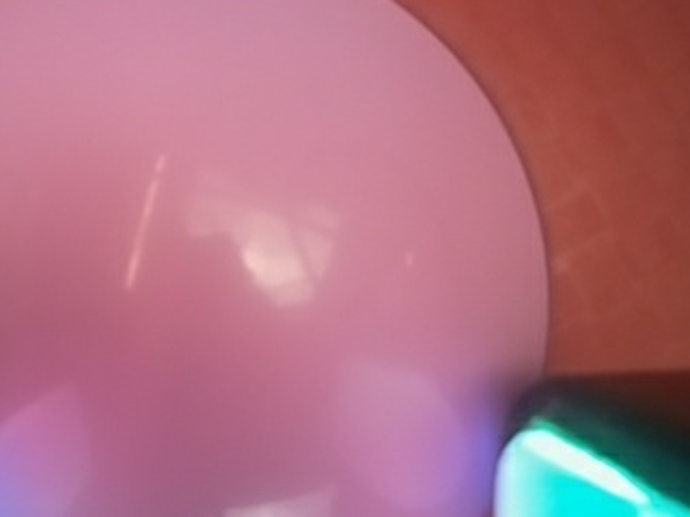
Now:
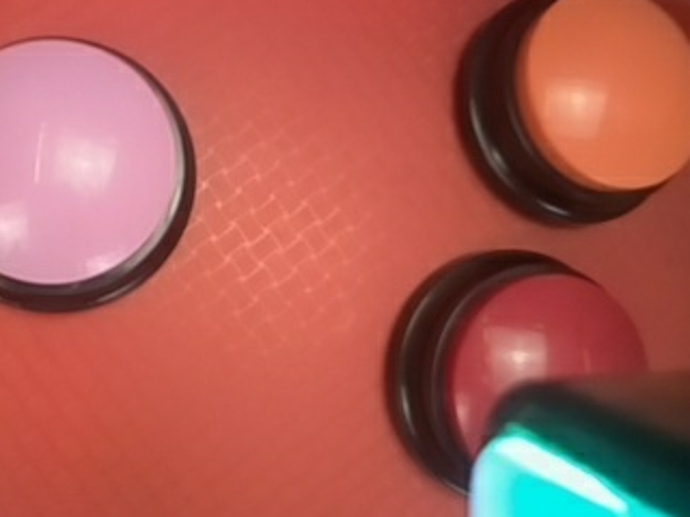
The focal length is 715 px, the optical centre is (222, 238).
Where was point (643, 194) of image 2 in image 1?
out of view
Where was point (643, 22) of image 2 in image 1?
out of view
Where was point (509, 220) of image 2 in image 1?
out of view
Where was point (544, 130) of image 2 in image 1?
out of view
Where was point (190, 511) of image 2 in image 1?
out of view
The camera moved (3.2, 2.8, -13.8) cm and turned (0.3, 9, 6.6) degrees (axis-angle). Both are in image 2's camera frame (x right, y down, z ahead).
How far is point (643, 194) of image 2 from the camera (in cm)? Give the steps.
Same point in image 1: out of view, so can't triangulate
Depth ≈ 24.0 cm
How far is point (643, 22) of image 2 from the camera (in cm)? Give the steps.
Same point in image 1: out of view, so can't triangulate
Depth ≈ 23.8 cm
